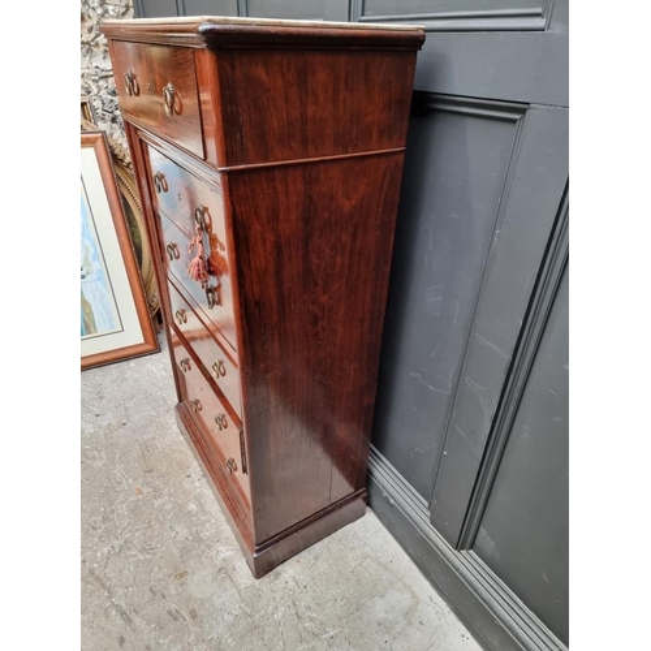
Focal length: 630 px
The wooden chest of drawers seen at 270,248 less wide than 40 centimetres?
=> No
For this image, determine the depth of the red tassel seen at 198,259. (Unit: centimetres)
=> 159.8 centimetres
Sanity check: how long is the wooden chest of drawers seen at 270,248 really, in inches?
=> 52.6 inches
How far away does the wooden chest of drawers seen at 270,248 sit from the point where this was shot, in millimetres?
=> 1470 millimetres
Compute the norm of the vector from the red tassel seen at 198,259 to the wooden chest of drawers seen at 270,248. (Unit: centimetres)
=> 23.2 centimetres
